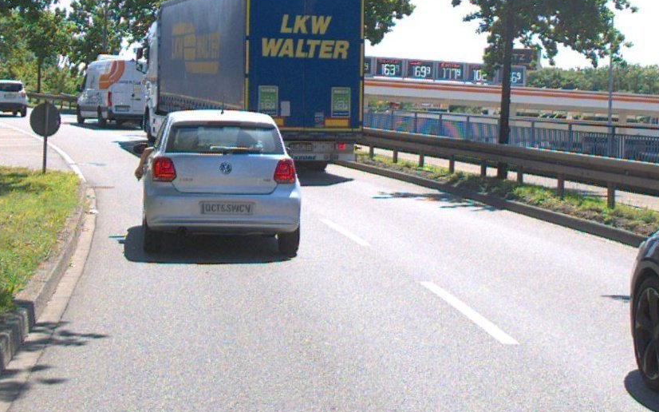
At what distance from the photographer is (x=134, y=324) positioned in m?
9.15

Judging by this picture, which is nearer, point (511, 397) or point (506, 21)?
point (511, 397)

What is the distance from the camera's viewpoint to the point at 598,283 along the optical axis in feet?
38.9

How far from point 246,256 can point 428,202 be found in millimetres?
7970

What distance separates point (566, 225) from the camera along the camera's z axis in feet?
57.6

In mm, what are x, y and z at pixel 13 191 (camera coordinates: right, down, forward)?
(-4969, -221, 20141)

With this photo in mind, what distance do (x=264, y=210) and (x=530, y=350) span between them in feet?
16.1

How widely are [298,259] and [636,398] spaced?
6.23 metres

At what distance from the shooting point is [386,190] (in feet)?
77.4

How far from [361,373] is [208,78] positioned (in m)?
23.4

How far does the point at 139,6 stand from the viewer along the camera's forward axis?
60797mm

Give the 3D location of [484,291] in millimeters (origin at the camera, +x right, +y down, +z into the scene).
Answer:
(1332, 697, 11259)

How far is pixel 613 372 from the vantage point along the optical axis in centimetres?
790

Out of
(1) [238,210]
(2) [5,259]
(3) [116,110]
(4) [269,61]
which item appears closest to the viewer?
(2) [5,259]

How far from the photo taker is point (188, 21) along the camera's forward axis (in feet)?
110

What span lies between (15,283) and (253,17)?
16423mm

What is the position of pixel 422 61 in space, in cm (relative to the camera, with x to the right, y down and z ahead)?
(497, -738, 6887)

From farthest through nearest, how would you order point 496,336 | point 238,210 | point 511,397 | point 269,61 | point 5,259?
point 269,61, point 238,210, point 5,259, point 496,336, point 511,397

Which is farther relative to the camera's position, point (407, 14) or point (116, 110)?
point (116, 110)

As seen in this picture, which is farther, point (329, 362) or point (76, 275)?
point (76, 275)

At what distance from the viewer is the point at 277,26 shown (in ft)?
85.4

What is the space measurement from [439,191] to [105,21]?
45872mm

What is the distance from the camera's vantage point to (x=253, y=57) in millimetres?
25690
